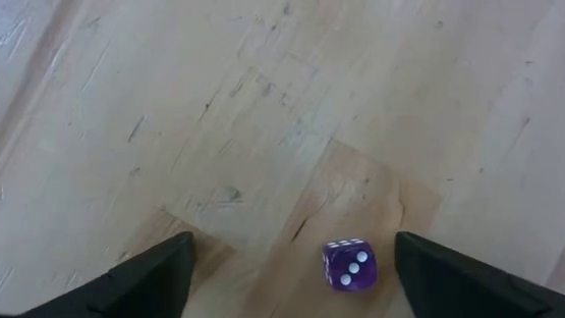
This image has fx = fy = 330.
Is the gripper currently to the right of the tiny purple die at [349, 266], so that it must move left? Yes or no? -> No
